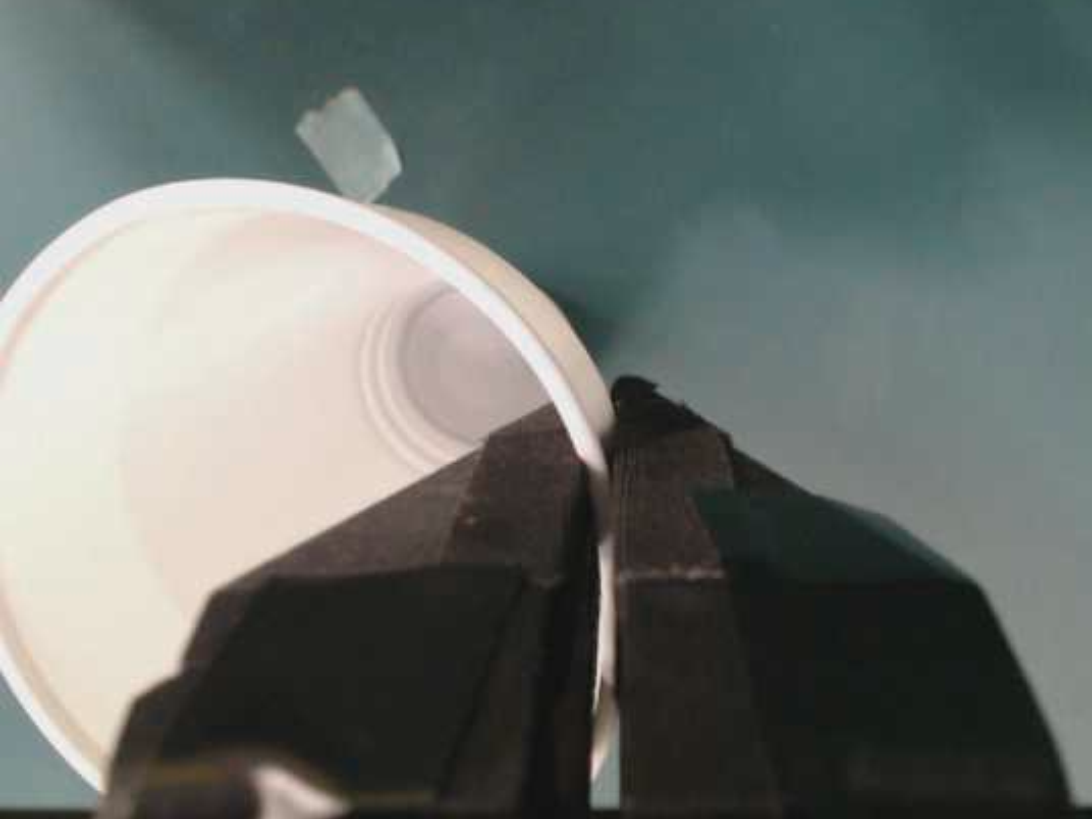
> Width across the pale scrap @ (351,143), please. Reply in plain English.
The pale scrap @ (351,143) is approximately 1.6 centimetres in width.
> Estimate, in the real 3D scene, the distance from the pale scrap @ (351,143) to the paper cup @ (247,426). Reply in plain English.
Taking depth into account, the pale scrap @ (351,143) and the paper cup @ (247,426) are 5.8 centimetres apart.
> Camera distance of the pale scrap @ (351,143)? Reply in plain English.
In camera coordinates, the pale scrap @ (351,143) has a depth of 19.6 centimetres.
